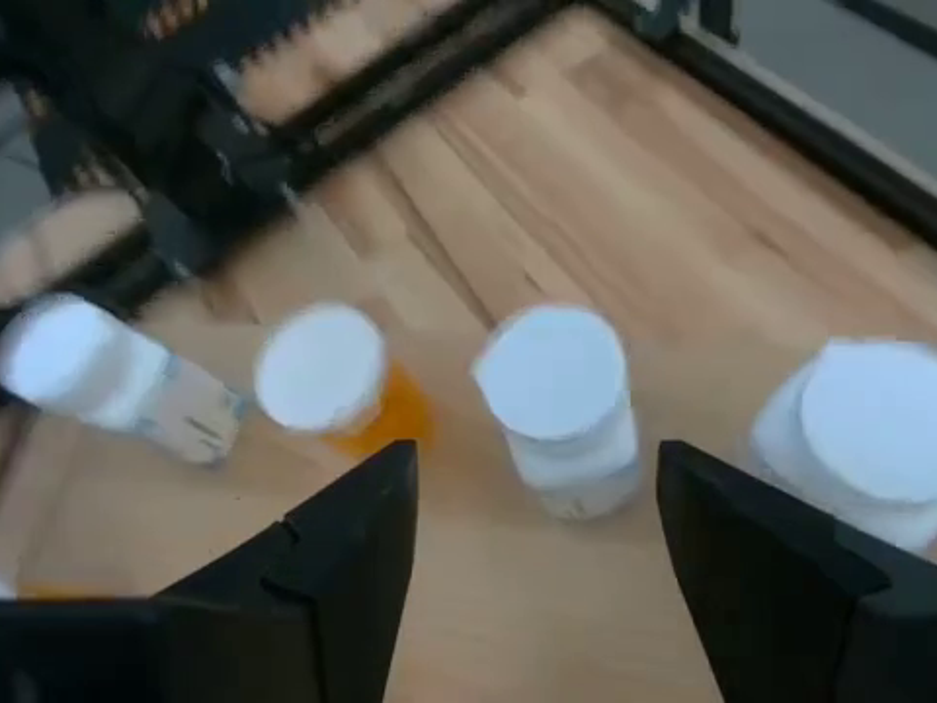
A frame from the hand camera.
To drag the white bottle at (x=75, y=362) away from the cap at (x=323, y=354), should I pull it leftward in the picture?
A) no
B) yes
B) yes
To crop the white bottle at (x=75, y=362) out of this picture while leaving the cap at (x=323, y=354) in, which edge, right or left, should the crop come from?
A) left
B) right
A) left
